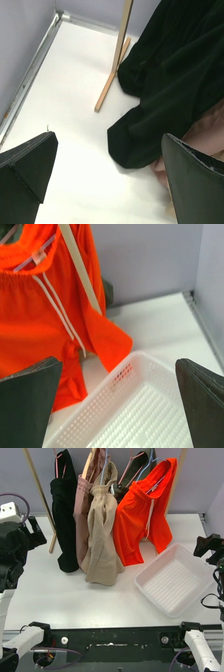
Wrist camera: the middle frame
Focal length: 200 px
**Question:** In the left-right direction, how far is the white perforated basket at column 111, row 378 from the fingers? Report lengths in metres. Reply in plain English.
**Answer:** The side-to-side move that centers the gripper on the white perforated basket at column 111, row 378 is 0.022 metres left.

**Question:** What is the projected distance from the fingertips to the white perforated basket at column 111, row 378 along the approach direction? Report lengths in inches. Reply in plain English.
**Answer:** Along where the gripper points, the separation between its tips and the white perforated basket at column 111, row 378 is 6.4 inches.

